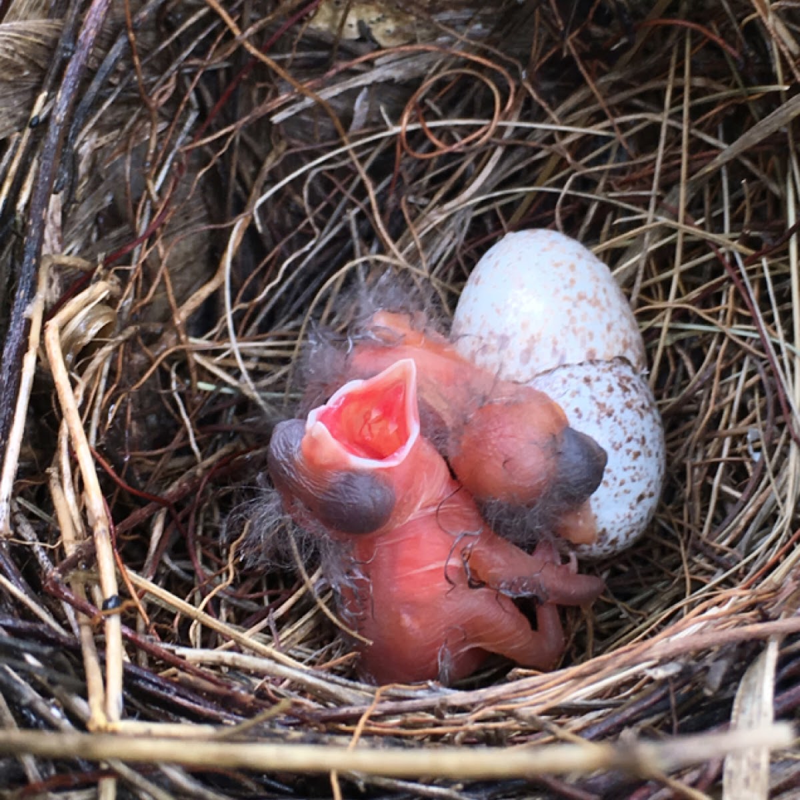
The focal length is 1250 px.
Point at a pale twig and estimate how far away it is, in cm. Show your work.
Position in the image: (89, 496)
Edges: (67, 304), (119, 717)
Apparent size = sqrt((119 - 67)^2 + (717 - 304)^2) = 416 px
True size: about 4.1 cm
Distance = focal length * true size / apparent size = 1250 * 4.1 / 416 = 12.3 cm
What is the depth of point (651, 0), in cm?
15.9
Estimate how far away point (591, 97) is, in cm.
16.8
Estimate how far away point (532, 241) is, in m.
0.15
